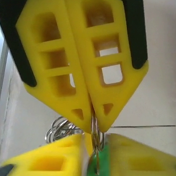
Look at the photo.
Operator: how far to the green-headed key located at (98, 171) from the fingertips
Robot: 1.4 cm
